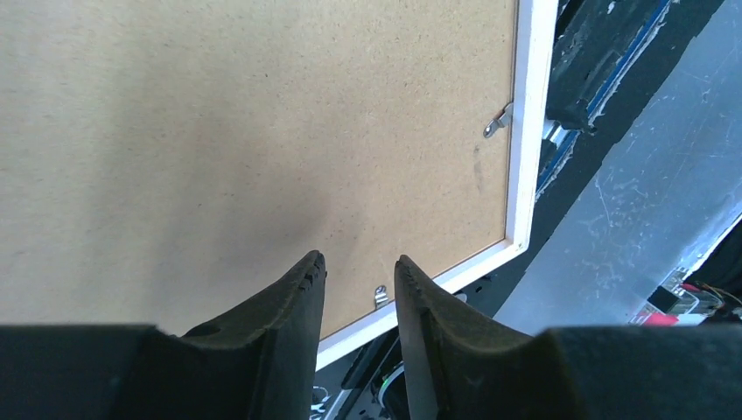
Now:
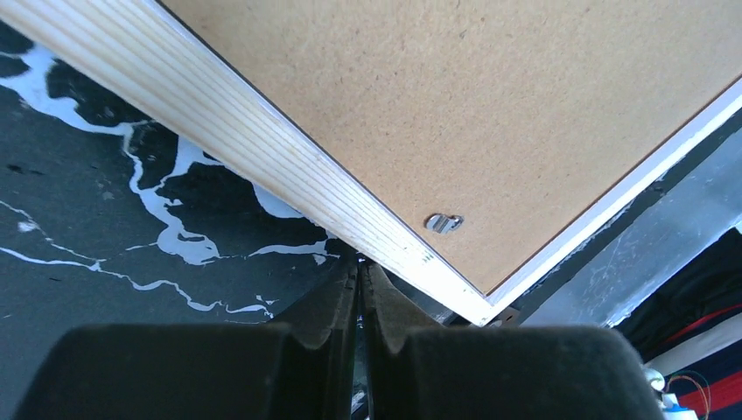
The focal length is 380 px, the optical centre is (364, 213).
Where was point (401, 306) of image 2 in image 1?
on the gripper
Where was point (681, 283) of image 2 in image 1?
out of view
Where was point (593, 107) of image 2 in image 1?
[384, 85]
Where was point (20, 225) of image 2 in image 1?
out of view
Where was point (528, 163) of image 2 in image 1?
[339, 153]
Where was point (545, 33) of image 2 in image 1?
[249, 52]
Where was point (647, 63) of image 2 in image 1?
[427, 27]
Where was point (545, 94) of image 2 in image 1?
[300, 95]
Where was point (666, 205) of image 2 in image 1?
[648, 134]
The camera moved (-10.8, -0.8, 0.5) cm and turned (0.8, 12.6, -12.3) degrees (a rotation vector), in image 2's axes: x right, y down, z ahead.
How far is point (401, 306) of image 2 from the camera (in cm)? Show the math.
In image 1: it moves with the camera, so can't triangulate
Depth ≈ 9.1 cm
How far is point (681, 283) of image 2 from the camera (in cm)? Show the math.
In image 1: out of view, so can't triangulate
Depth ≈ 87.2 cm
